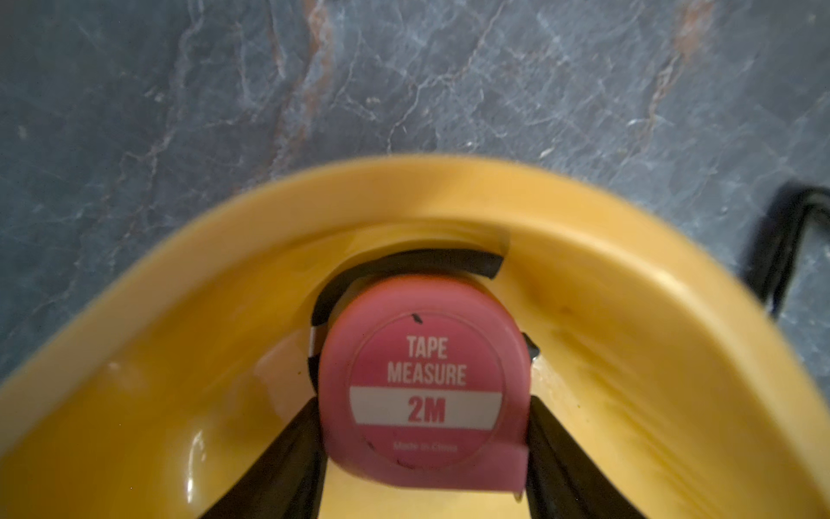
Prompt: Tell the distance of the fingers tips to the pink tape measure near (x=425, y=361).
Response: roughly 35 millimetres

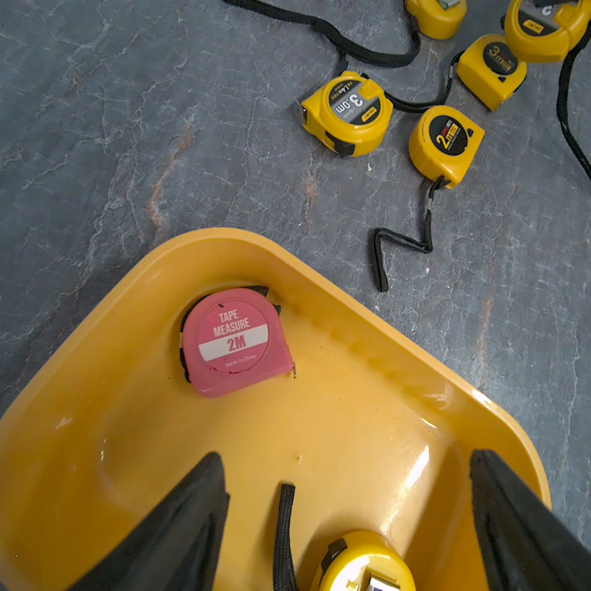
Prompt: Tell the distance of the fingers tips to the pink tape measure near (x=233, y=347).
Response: roughly 123 millimetres

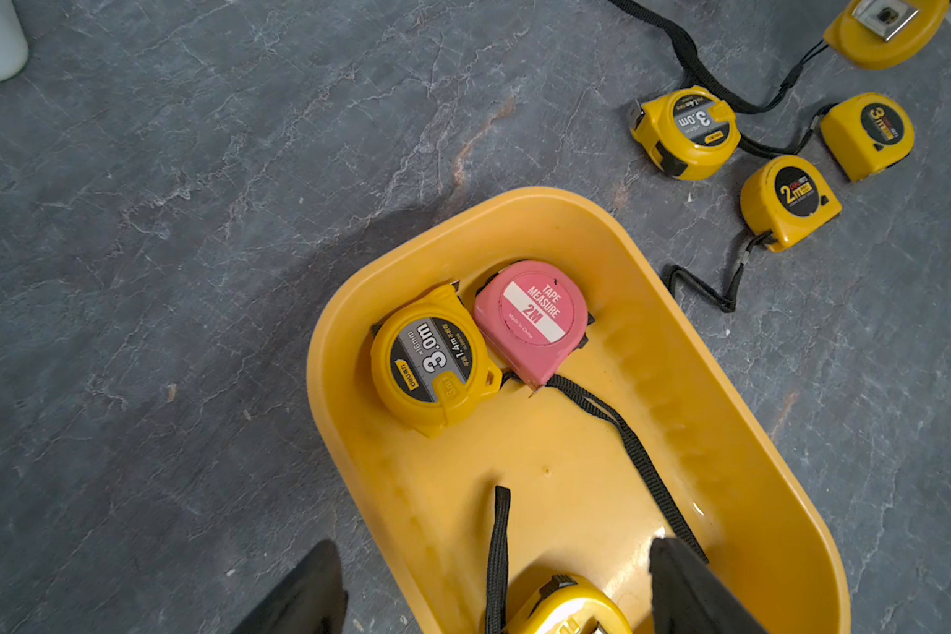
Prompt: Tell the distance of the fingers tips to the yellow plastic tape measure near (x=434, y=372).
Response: roughly 116 millimetres

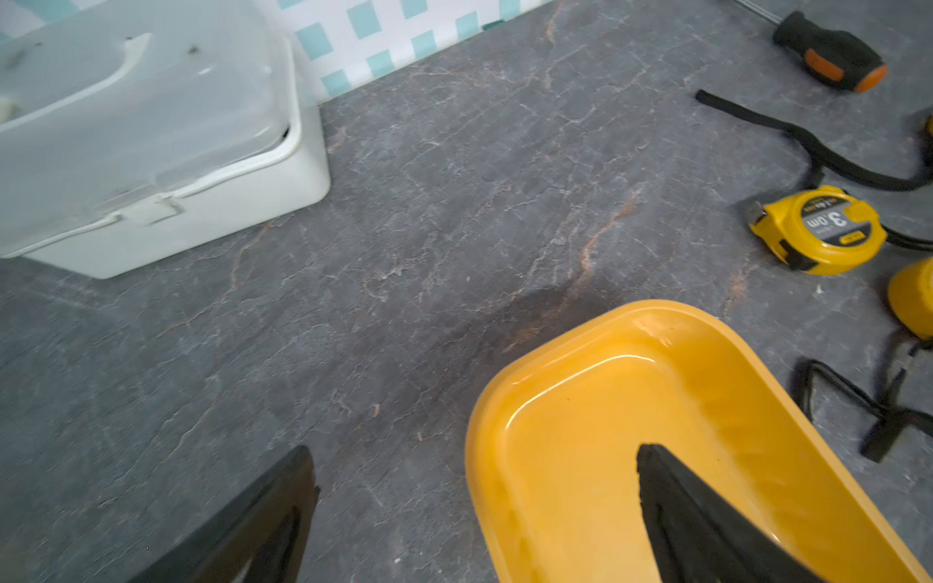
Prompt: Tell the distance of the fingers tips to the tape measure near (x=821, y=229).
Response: roughly 288 millimetres

